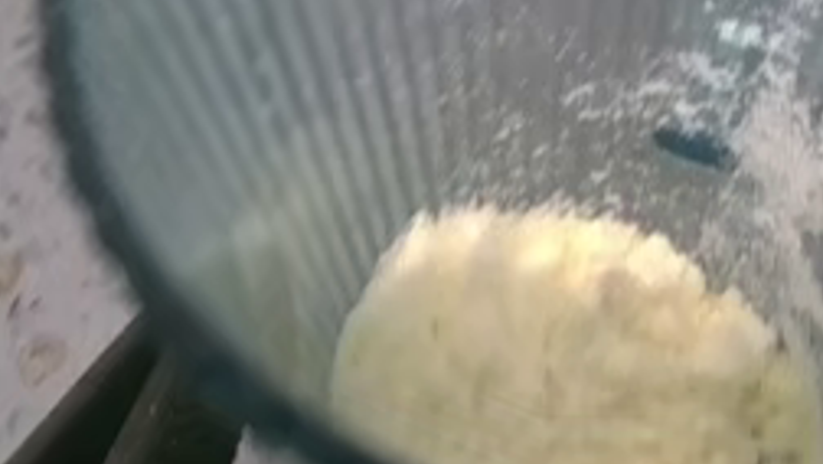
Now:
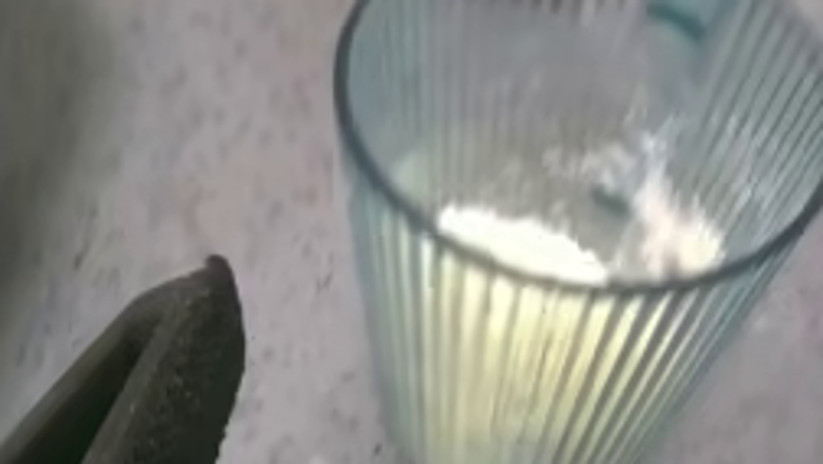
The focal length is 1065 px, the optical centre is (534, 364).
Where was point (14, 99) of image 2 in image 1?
out of view
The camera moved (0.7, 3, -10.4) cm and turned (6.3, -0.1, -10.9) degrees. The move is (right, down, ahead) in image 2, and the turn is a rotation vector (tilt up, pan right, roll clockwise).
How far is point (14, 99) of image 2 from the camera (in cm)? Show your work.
Same point in image 1: out of view, so can't triangulate
Depth by eye ≈ 29.2 cm
